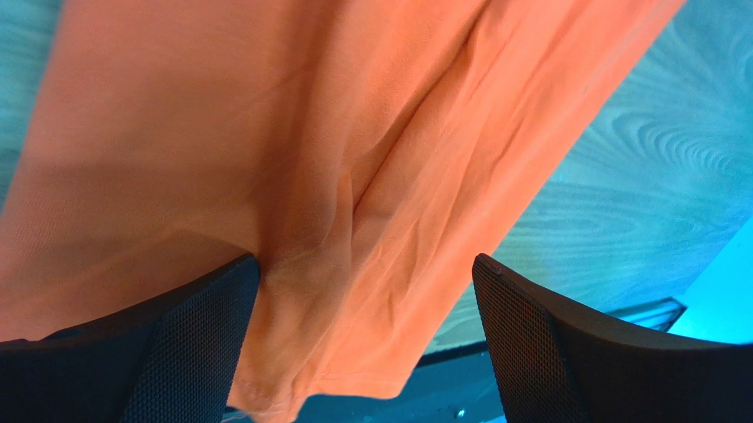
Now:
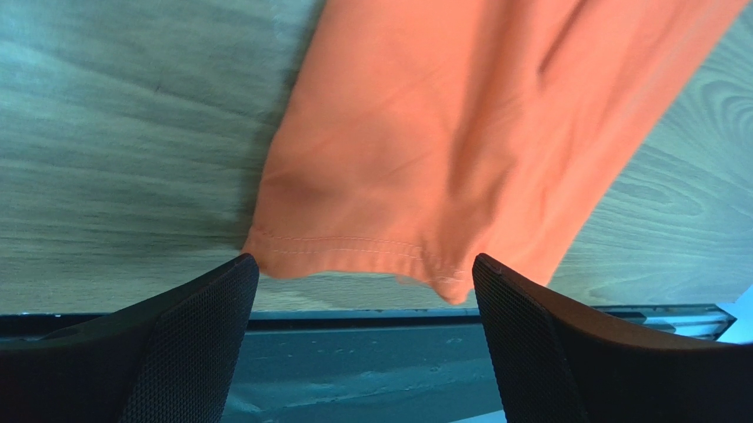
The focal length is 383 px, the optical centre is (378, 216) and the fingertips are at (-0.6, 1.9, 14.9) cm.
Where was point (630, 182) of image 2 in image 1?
[550, 218]
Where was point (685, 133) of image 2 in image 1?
[602, 164]
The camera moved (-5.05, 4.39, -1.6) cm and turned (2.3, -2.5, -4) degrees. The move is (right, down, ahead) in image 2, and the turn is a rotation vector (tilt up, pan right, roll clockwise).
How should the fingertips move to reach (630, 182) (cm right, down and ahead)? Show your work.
Same point in image 1: (550, 218)
Lens distortion: small
Without the rotation = (550, 218) rotated by (-2.3, 2.5, 4) degrees = (570, 246)
Parallax in y = 246 - 182 = 64 px
Pixels from centre = 246 - 216 = 30 px
Depth = (focal length * move down - pixels from centre * move ahead) / parallax = (383 * 4.39 - 30 * (-1.6)) / 64 = (1681.37 - (-48)) / 64 = 1729.37 / 64 = 27.0 cm
Right of the camera: about 17.9 cm
Down from the camera: about -2.5 cm
Offset = (right, down, depth) - fingertips = (17.9, -2.5, 27.0) - (-0.6, 1.9, 14.9) = (18.5, -4.4, 12.1) cm
Between the fingers? no
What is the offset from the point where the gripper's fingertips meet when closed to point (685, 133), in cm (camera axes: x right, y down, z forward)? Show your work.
Same point in image 1: (602, 164)
Lens distortion: small
Without the rotation = (602, 164) rotated by (-2.3, 2.5, 4) degrees = (627, 195)
Parallax in y = 195 - 133 = 62 px
Pixels from centre = 195 - 216 = -21 px
Depth = (focal length * move down - pixels from centre * move ahead) / parallax = (383 * 4.39 - (-21) * (-1.6)) / 62 = (1681.37 - 33.6) / 62 = 1647.77 / 62 = 26.6 cm
Right of the camera: about 21.6 cm
Down from the camera: about -5.9 cm
Offset = (right, down, depth) - fingertips = (21.6, -5.9, 26.6) - (-0.6, 1.9, 14.9) = (22.2, -7.8, 11.7) cm
Between the fingers? no
